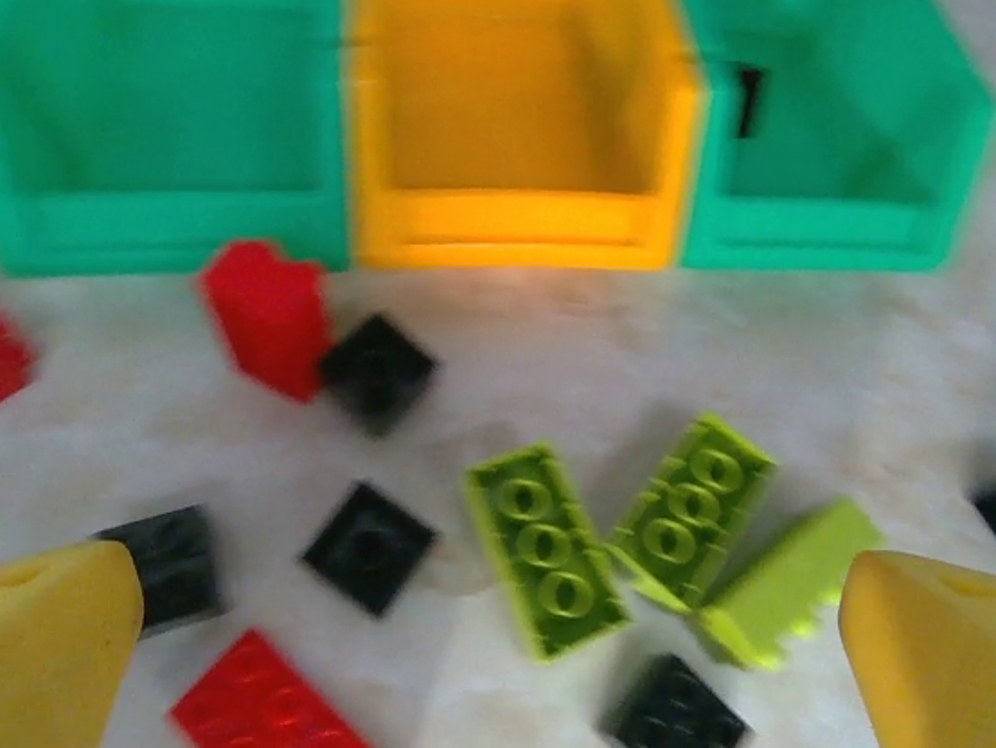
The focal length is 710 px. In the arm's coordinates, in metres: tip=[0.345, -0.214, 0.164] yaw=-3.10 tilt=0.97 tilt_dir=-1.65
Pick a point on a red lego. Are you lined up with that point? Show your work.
Red lego: at (250, 705)
Where the gripper would land, going straight down: (404, 661)
Gap right in the picture: about -0.043 m
Gap up in the picture: about -0.013 m
Picture right, in the arm's axes = (cos(yaw), sin(yaw)) = (cos(-3.10), sin(-3.10)) = (-0.999, -0.042)
Picture up, in the arm's axes = (-sin(yaw), cos(yaw)) = (0.042, -0.999)
Move = gap right * picture right + gap up * picture up = -0.043 * (-0.999, -0.042) + (-0.013) * (0.042, -0.999) = (0.042, 0.015) m
Goal = tip + move = (0.345, -0.214) + (0.042, 0.015) = (0.387, -0.199) m
Length of the move = sqrt(0.042^2 + 0.015^2) = 0.045 m
Lined up (within 0.02 m)? 0.045 >= 0.02, so no
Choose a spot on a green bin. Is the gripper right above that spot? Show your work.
Green bin: at (146, 63)
Where the gripper would land, going straight down: (404, 661)
Gap right in the picture: about -0.134 m
Gap up in the picture: about 0.244 m
Picture right, in the arm's axes = (cos(yaw), sin(yaw)) = (cos(-3.10), sin(-3.10)) = (-0.999, -0.042)
Picture up, in the arm's axes = (-sin(yaw), cos(yaw)) = (0.042, -0.999)
Move = gap right * picture right + gap up * picture up = -0.134 * (-0.999, -0.042) + 0.244 * (0.042, -0.999) = (0.144, -0.238) m
Goal = tip + move = (0.345, -0.214) + (0.144, -0.238) = (0.489, -0.452) m
Length of the move = sqrt(0.144^2 + (-0.238)^2) = 0.278 m
Lined up (within 0.02 m)? 0.278 >= 0.02, so no
